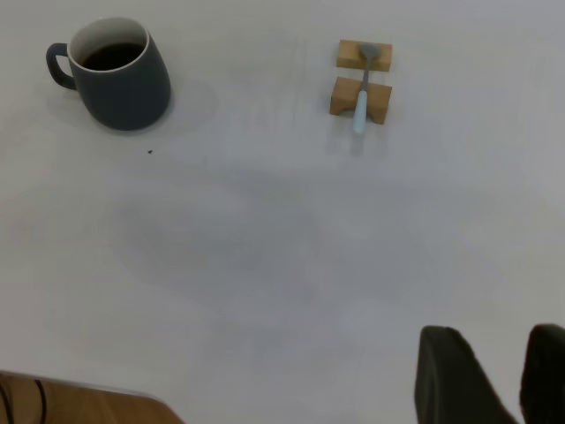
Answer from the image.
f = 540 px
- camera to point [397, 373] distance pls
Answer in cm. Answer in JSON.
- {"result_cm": 45.2}
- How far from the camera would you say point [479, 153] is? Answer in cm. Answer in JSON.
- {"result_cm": 56.1}
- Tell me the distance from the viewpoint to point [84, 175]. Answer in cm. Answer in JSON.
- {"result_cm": 55.0}
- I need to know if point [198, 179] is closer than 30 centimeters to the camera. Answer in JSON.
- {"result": false}
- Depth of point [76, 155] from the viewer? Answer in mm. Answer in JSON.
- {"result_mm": 562}
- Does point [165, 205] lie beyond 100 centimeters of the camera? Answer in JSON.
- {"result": false}
